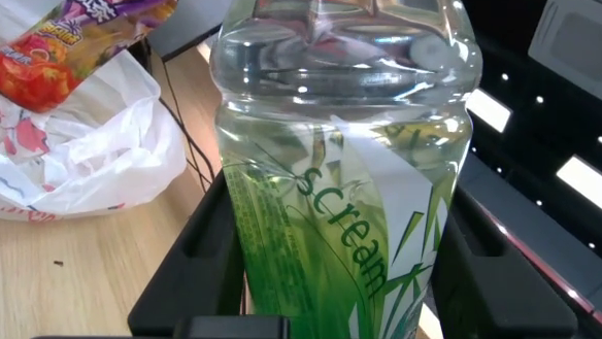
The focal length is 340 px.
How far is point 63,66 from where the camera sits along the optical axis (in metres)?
0.331

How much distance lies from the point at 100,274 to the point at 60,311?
0.174 feet

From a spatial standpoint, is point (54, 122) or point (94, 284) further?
point (54, 122)

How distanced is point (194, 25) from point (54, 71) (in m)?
0.346

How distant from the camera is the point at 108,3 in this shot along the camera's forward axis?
318 mm

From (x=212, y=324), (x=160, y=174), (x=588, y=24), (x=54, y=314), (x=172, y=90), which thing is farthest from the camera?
(x=588, y=24)

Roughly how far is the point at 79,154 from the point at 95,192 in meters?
0.131

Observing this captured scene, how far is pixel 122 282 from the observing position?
28.1 cm

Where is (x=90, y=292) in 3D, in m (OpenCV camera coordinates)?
(-0.152, 0.088, 0.245)

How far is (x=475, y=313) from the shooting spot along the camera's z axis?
0.071m

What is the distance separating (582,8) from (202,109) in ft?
8.395

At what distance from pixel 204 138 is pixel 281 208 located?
636mm

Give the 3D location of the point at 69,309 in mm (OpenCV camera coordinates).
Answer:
(-150, 91, 221)

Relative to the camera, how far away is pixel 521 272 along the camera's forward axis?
2.90 inches

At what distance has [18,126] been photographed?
30.3 cm

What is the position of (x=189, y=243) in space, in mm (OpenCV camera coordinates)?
(-28, 19, 86)

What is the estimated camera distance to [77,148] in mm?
335

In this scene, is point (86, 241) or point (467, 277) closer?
point (467, 277)

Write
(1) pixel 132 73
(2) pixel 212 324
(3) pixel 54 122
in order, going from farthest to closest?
(1) pixel 132 73, (3) pixel 54 122, (2) pixel 212 324

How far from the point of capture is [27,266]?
0.717 feet

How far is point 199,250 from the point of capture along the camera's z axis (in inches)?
3.41

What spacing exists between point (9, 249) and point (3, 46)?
21.4 centimetres

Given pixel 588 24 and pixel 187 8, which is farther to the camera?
pixel 588 24
